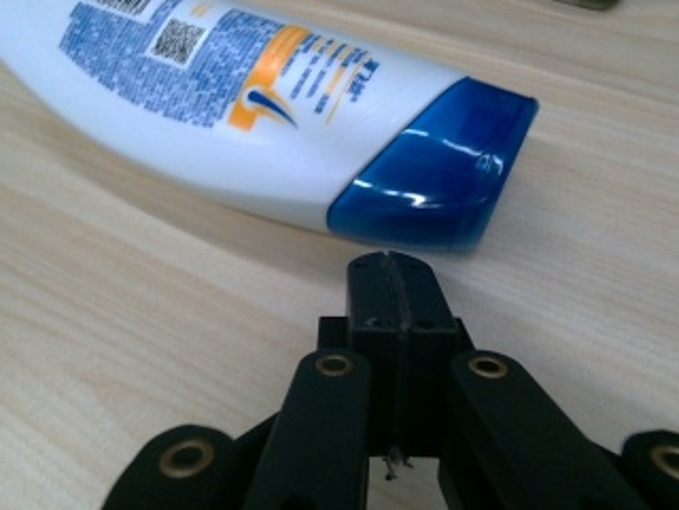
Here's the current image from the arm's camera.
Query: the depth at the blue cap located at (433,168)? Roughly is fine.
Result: about 109 millimetres
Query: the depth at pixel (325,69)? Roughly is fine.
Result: about 117 millimetres
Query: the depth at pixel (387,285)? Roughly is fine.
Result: about 89 millimetres
